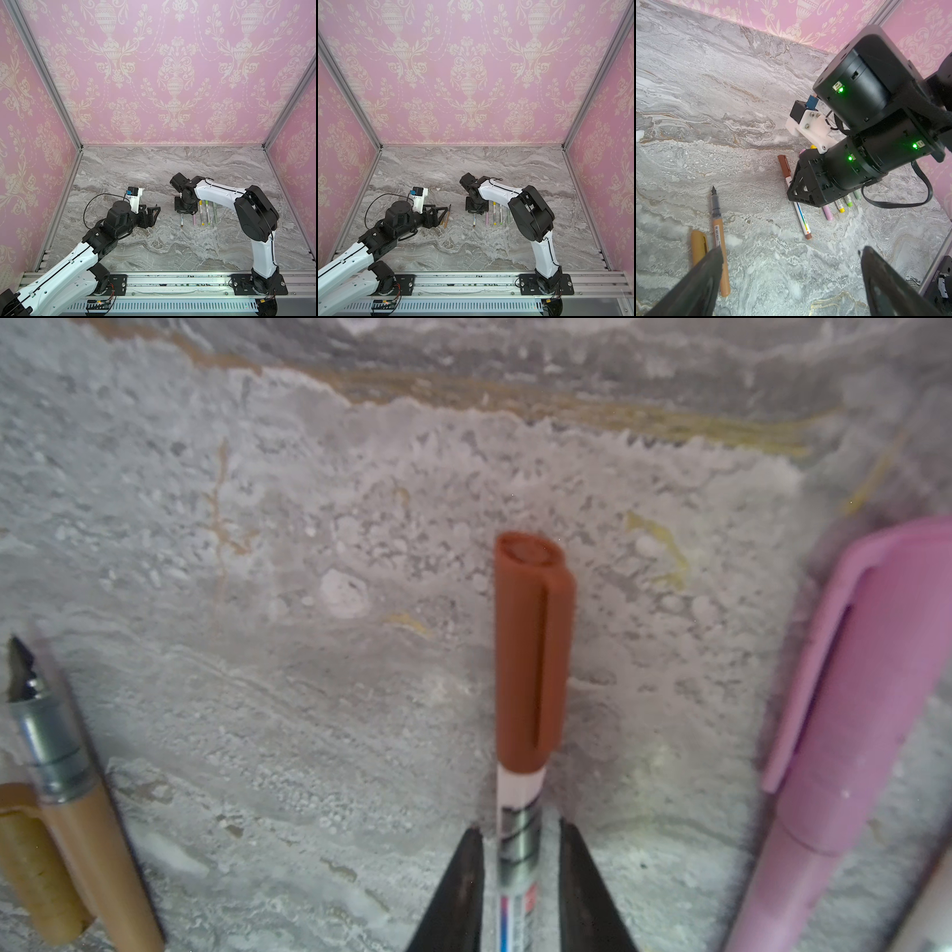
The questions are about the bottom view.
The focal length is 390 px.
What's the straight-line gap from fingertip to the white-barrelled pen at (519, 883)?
0.7 cm
